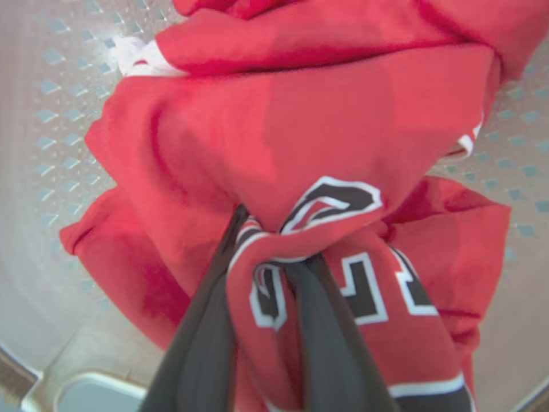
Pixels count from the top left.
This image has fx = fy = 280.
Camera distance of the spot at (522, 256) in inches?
The depth is 5.6 inches.
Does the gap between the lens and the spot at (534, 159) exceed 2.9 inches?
Yes.
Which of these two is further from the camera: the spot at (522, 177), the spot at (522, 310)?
the spot at (522, 177)
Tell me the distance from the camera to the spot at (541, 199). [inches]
Maybe 5.7 inches.
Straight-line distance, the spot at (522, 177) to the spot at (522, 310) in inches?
About 2.9 inches.
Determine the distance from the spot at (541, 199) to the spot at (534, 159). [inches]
That's roughly 1.0 inches.
